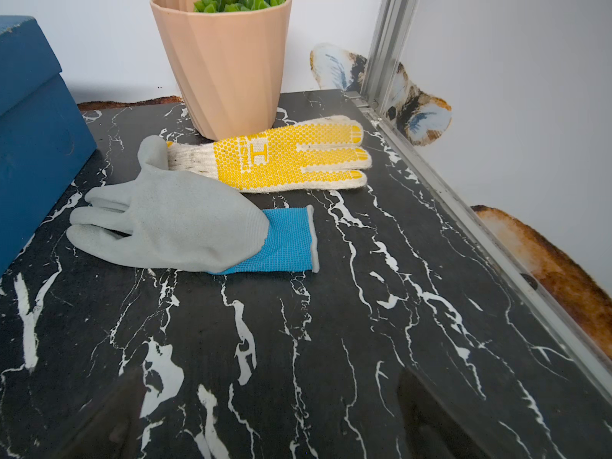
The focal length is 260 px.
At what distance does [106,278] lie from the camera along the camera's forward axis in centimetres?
18.0

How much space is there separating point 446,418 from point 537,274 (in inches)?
10.75

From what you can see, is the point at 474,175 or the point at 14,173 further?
the point at 474,175

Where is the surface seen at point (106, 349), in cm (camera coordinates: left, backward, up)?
(13.0, -15.1, -7.3)

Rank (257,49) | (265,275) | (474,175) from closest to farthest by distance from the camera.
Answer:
(265,275) < (257,49) < (474,175)

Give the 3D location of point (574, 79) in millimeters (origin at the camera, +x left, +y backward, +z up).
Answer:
(-218, -244, 115)

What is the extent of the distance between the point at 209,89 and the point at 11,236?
20.9 centimetres

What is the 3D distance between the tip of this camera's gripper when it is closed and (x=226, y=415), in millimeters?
74

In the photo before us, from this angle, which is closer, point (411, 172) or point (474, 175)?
point (411, 172)

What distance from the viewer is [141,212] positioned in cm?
18.1

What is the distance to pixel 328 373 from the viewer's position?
162 millimetres

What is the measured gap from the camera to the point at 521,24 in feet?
0.90

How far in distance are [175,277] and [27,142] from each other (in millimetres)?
171

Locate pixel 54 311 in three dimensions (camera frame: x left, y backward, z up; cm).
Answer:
(18.0, -16.0, -5.4)

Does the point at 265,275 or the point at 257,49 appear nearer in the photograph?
the point at 265,275

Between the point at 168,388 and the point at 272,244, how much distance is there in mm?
112

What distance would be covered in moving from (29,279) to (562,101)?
1.509 feet

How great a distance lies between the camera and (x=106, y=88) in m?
0.35

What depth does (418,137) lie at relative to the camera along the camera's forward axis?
0.40m

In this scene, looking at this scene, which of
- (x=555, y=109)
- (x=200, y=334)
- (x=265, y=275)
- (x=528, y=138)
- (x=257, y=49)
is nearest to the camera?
(x=200, y=334)

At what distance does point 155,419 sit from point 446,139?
0.40m

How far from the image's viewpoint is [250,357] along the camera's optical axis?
0.16 meters

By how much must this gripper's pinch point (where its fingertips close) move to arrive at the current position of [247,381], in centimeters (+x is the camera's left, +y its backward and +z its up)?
(2.4, -5.8, -3.5)

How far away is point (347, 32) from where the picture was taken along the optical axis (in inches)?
16.07

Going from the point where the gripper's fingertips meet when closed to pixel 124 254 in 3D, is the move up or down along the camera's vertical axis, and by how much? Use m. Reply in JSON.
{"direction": "up", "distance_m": 0.034}

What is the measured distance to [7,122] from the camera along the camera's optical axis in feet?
0.56

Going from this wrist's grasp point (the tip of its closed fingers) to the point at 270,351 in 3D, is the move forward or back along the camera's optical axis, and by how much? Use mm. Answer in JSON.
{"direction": "forward", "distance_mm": 71}
